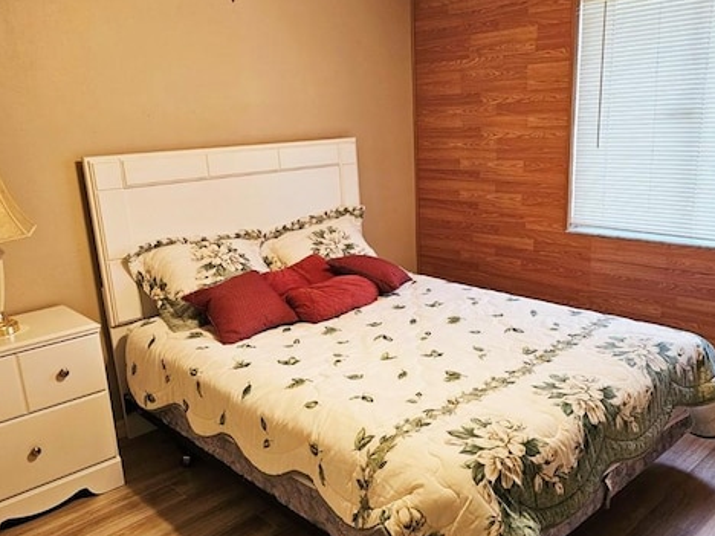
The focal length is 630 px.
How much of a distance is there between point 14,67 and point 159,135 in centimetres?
65

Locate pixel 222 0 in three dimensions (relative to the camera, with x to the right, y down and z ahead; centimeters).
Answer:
(-67, -133, 323)

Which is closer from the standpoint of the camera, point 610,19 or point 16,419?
point 16,419

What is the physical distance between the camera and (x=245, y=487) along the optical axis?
242 cm

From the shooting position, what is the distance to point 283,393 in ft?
7.06

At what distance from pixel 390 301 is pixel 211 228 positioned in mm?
984

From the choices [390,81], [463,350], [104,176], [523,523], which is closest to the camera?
[523,523]

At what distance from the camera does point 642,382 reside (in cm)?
213

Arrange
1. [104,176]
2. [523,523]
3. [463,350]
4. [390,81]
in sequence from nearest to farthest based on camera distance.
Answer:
[523,523] → [463,350] → [104,176] → [390,81]

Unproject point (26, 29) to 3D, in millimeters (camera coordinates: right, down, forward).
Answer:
(-1346, -970, 2680)

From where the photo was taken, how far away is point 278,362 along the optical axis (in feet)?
7.84

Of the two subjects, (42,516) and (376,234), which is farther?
(376,234)

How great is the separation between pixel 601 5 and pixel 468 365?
2164 millimetres

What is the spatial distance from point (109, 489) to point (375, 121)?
2589mm

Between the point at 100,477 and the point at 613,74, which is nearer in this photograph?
the point at 100,477

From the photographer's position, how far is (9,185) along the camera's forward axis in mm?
2709

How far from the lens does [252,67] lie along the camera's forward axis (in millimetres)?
3403

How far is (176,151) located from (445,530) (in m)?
2.24

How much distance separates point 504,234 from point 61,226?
95.5 inches

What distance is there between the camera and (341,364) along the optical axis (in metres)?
2.35

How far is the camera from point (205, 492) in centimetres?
264

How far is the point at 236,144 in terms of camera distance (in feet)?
11.1

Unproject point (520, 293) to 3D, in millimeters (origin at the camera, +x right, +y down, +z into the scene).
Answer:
(1007, 161, 3833)
